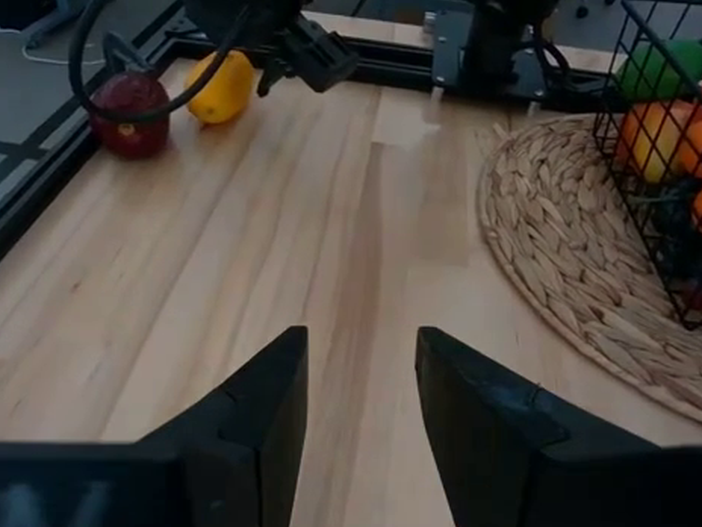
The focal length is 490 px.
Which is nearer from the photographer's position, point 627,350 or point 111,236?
point 627,350

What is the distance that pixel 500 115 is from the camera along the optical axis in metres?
0.54

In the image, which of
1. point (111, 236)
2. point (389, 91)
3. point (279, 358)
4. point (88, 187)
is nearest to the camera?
point (279, 358)

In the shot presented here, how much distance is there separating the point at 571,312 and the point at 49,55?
9.034 feet

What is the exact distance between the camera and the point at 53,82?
2.14m

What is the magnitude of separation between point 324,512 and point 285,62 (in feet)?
1.12

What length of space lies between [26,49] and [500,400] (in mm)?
2976

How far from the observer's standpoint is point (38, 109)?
1982 mm

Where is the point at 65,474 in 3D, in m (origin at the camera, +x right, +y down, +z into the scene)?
(-0.020, 0.015, 0.033)

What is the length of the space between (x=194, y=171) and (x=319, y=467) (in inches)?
11.07

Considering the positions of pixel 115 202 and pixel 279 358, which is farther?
pixel 115 202

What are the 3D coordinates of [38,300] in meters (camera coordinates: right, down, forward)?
(-0.214, 0.025, 0.322)

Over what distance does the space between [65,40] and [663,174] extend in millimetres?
2849

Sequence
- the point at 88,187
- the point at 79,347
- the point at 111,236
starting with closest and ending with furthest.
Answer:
1. the point at 79,347
2. the point at 111,236
3. the point at 88,187

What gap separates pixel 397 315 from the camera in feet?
1.13

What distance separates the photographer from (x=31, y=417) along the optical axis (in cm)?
26.8

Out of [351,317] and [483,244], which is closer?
[351,317]

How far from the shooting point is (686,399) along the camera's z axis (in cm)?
31.0

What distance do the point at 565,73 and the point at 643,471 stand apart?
618 millimetres

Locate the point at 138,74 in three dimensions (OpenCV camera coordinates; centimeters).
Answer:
(-18.9, -16.7, 42.5)

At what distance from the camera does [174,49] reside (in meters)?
0.56

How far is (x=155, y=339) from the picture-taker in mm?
311

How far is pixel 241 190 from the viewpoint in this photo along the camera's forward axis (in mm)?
420
